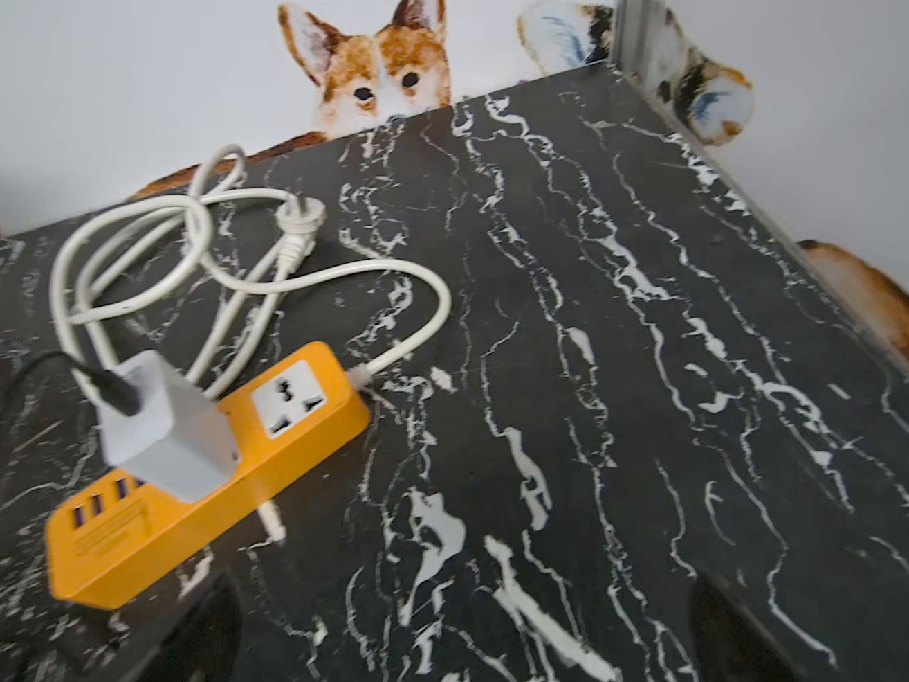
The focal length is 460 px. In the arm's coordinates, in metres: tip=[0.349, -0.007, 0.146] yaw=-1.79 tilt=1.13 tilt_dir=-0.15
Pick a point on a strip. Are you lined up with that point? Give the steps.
Strip: at (218, 507)
Where the gripper would land if lowered vertically: (514, 657)
Gap right in the image ≈ -0.145 m
Gap up in the image ≈ 0.057 m
Image right, in the arm's axes = (cos(yaw), sin(yaw)) = (cos(-1.79), sin(-1.79)) = (-0.217, -0.976)
Image up, in the arm's axes = (-sin(yaw), cos(yaw)) = (0.976, -0.217)
Move = gap right · image right + gap up · image up = -0.145 · (-0.217, -0.976) + 0.057 · (0.976, -0.217) = (0.087, 0.129) m
Target = tip + move = (0.349, -0.007) + (0.087, 0.129) = (0.436, 0.122) m
Length of the move = √(0.087² + 0.129²) = 0.156 m
Lined up (within 0.02 m)? 0.156 ≥ 0.02, so no
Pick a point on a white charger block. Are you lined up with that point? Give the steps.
White charger block: at (160, 439)
Where the gripper would land if lowered vertically: (514, 657)
Gap right in the image ≈ -0.140 m
Gap up in the image ≈ 0.065 m
Image right, in the arm's axes = (cos(yaw), sin(yaw)) = (cos(-1.79), sin(-1.79)) = (-0.217, -0.976)
Image up, in the arm's axes = (-sin(yaw), cos(yaw)) = (0.976, -0.217)
Move = gap right · image right + gap up · image up = -0.140 · (-0.217, -0.976) + 0.065 · (0.976, -0.217) = (0.094, 0.123) m
Target = tip + move = (0.349, -0.007) + (0.094, 0.123) = (0.443, 0.116) m
Length of the move = √(0.094² + 0.123²) = 0.155 m
Lined up (within 0.02 m)? 0.155 ≥ 0.02, so no
